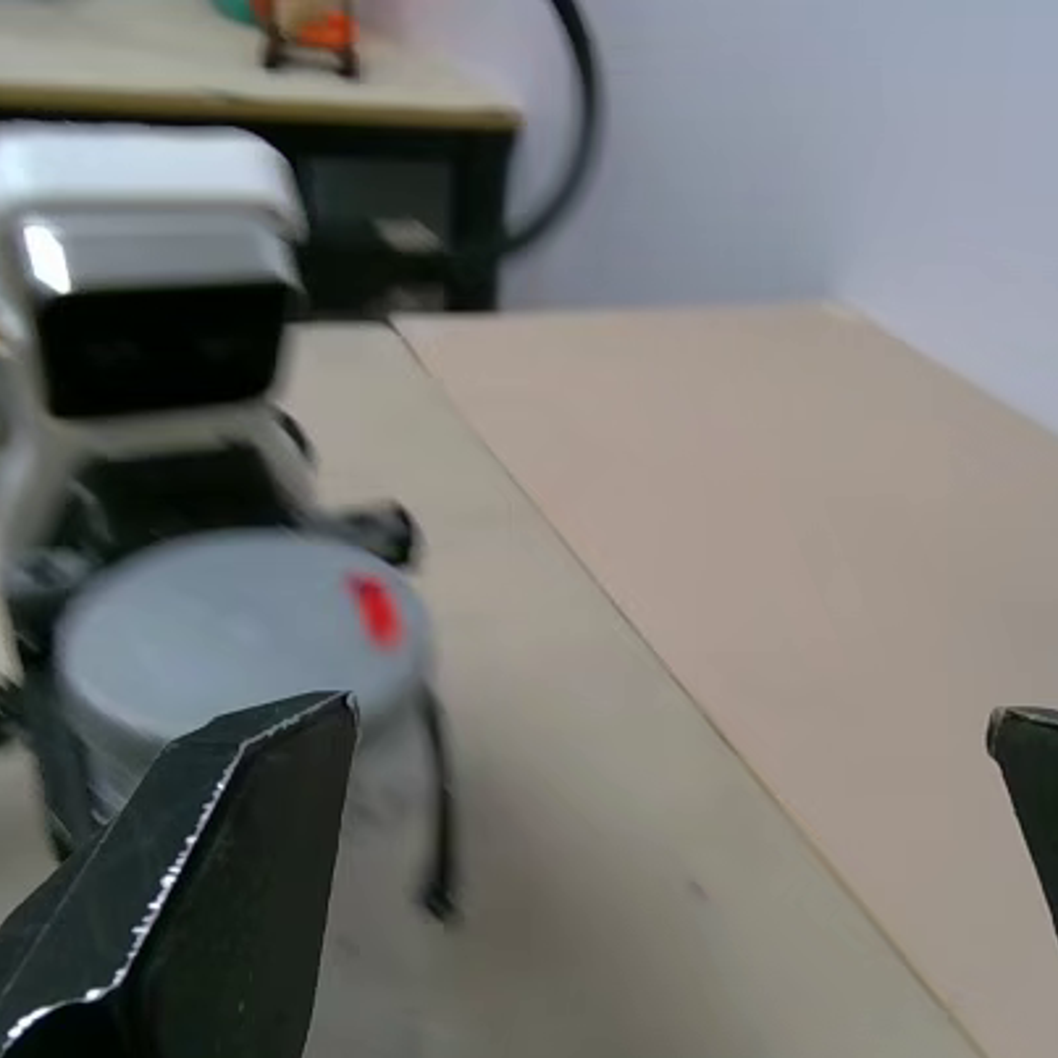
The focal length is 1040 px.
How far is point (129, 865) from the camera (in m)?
0.06
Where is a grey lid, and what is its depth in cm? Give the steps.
Pixel: (206, 628)
Edge pixels: (60, 661), (424, 613)
Apparent size = sqrt((424 - 60)^2 + (661 - 613)^2) = 367 px
Actual size: about 5.0 cm
Depth = focal length * actual size / apparent size = 1040 * 5.0 / 367 = 14.2 cm
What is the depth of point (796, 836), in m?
0.37
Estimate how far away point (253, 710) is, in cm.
8.7
